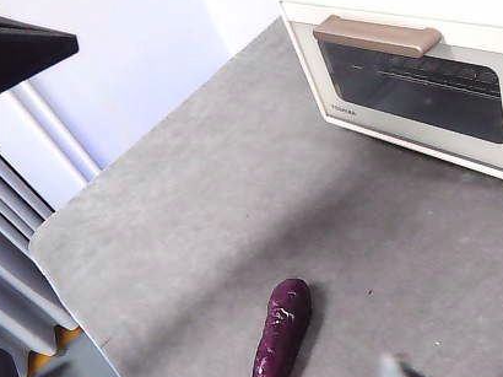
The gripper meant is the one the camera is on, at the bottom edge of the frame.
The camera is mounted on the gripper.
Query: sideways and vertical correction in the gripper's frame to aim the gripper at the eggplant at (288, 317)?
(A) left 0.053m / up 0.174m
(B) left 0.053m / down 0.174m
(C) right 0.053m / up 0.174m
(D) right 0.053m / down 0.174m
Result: (D) right 0.053m / down 0.174m
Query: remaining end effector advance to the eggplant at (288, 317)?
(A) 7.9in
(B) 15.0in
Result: (B) 15.0in
